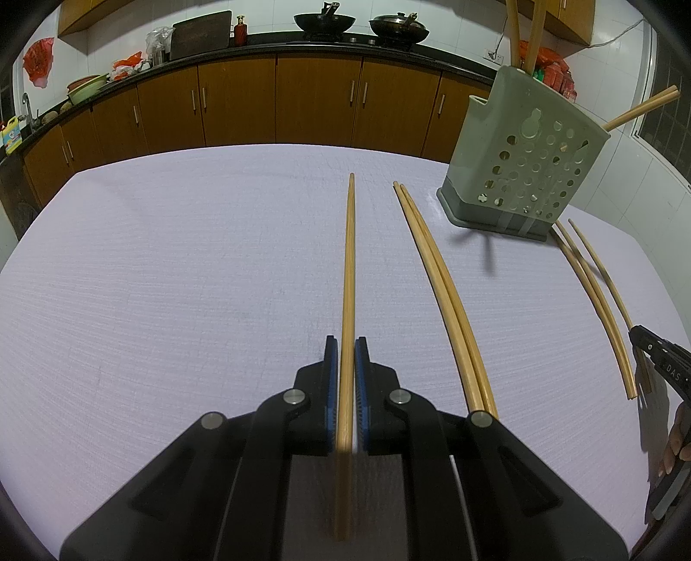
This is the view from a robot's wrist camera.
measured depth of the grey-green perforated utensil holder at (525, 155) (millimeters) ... 157
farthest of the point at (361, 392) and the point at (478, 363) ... point at (478, 363)
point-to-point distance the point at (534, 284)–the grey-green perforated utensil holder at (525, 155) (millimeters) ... 108
